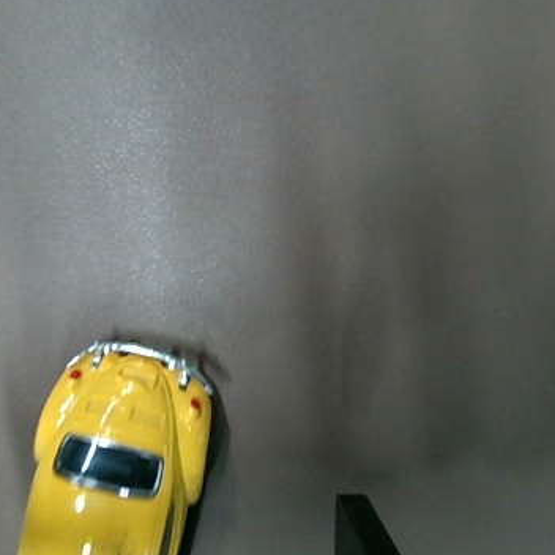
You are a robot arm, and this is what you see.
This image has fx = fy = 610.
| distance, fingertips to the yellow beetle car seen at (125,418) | 3.4 cm |
